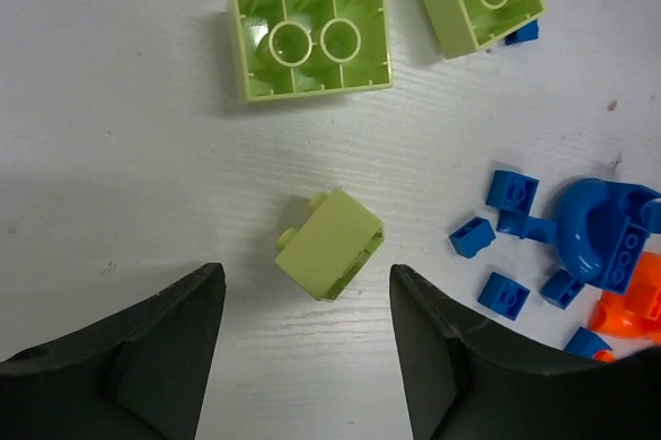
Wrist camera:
the small blue brick near (503, 297) side relative to gripper (left/right): Right
the small green brick near (306, 41) lateral offset from jaws: Left by 1mm
the small lime-green brick near (323, 255) separation from fingertips: 8mm
forward gap from the jaw tips along the gripper's pointing direction to the small green brick near (306, 41): 44mm
